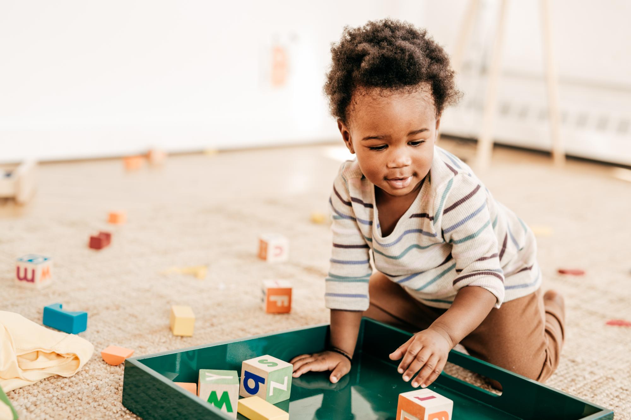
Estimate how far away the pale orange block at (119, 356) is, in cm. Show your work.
Opposite edges: (101, 350), (129, 357)
Real span: about 3.8 cm
Apparent span = sqrt((129 - 101)^2 + (357 - 350)^2) = 29 px
Focal length: about 660 px
Distance = focal length * real span / apparent span = 660 * 3.8 / 29 = 86.5 cm
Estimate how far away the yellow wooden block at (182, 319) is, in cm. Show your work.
Opposite edges: (182, 305), (182, 336)
Real span: about 4.7 cm
Apparent span = 336 - 305 = 31 px
Distance = focal length * real span / apparent span = 660 * 4.7 / 31 = 100.1 cm
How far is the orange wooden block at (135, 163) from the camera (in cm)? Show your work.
Opposite edges: (123, 161), (144, 161)
Real span: about 7.8 cm
Apparent span = 144 - 123 = 21 px
Distance = focal length * real span / apparent span = 660 * 7.8 / 21 = 245.1 cm
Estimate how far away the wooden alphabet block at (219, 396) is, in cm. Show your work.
Opposite edges: (234, 370), (234, 418)
Real span: about 5.5 cm
Apparent span = 418 - 370 = 48 px
Distance = focal length * real span / apparent span = 660 * 5.5 / 48 = 75.6 cm
